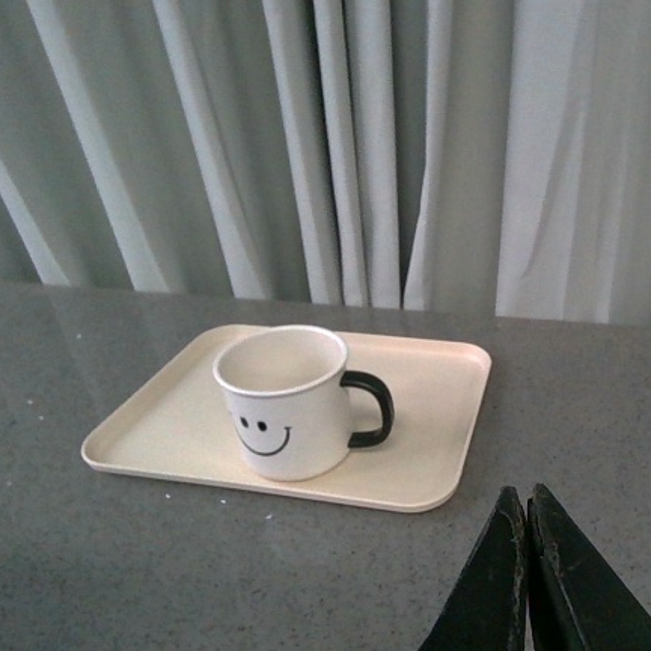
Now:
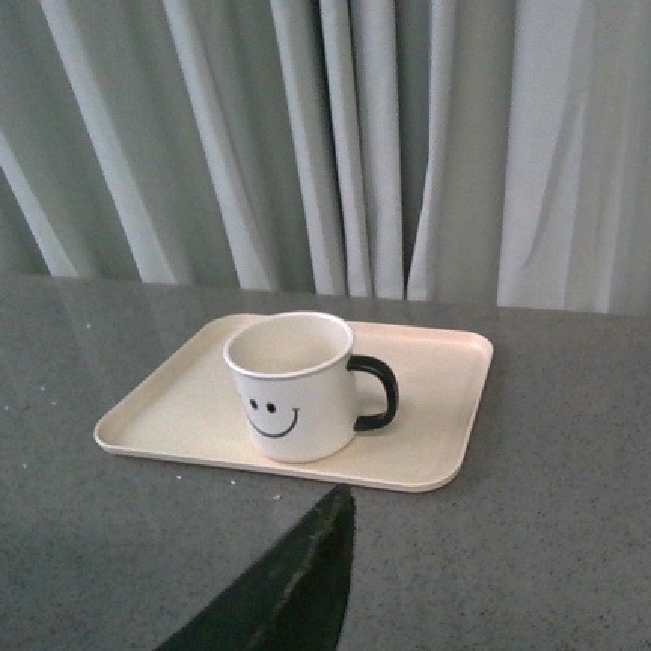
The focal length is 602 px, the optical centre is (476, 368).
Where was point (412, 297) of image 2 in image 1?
[409, 306]
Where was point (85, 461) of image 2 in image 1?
[71, 480]
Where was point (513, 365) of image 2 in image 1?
[511, 377]
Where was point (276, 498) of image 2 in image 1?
[268, 518]
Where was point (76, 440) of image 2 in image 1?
[63, 457]
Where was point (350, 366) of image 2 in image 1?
[344, 383]
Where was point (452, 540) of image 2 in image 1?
[449, 563]
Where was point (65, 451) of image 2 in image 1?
[51, 468]
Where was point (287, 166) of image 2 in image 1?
[281, 173]
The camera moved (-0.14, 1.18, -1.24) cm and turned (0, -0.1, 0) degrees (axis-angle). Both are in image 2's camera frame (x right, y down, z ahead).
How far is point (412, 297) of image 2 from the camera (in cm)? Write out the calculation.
Same point in image 1: (409, 306)
Lens distortion: small
Corrected for the turn = (409, 306) rotated by (0, 0.1, 0) degrees = (410, 306)
Parallax in y = 306 − 297 = 9 px, too small to triangulate
Depth ≈ 70.9 cm
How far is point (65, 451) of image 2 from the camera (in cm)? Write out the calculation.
Same point in image 1: (51, 468)
Lens distortion: small
Corrected for the turn = (51, 468) rotated by (0, 0.1, 0) degrees = (53, 468)
Parallax in y = 468 − 451 = 17 px
Pixels from centre = 468 − 368 = 100 px
Depth = (focal length × move down − pixels from centre × move ahead) / parallax = (602 × 1.18 − 100 × (-1.24)) / 17 = (710.36 − (-124)) / 17 = 834.36 / 17 = 49.1 cm
